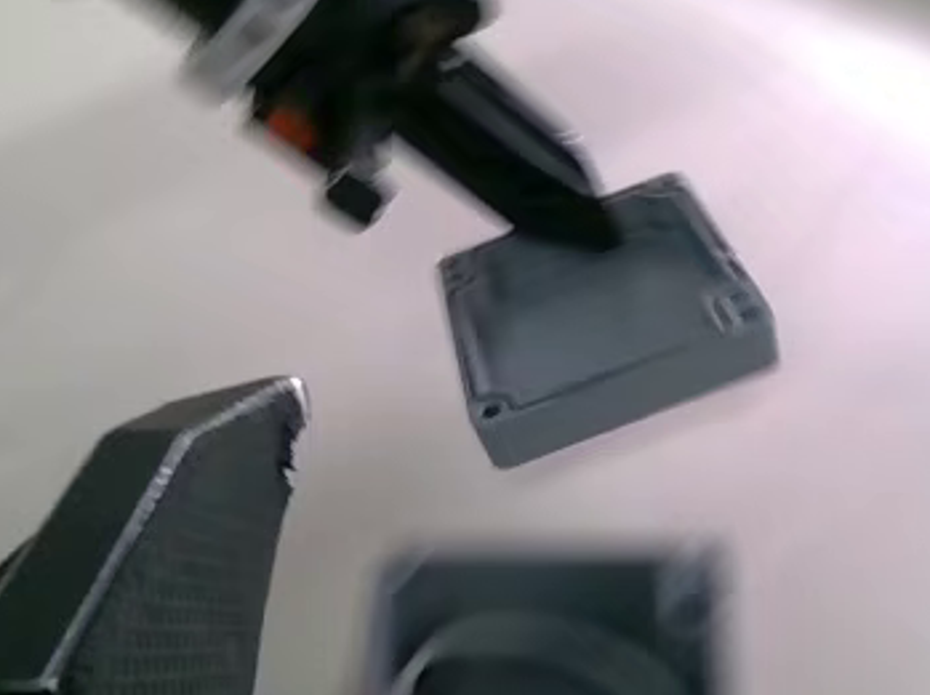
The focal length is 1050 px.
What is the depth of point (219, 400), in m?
0.094
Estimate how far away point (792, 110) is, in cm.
38.9
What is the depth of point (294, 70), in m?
0.238
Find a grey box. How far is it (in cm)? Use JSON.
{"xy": [576, 342], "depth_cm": 24.4}
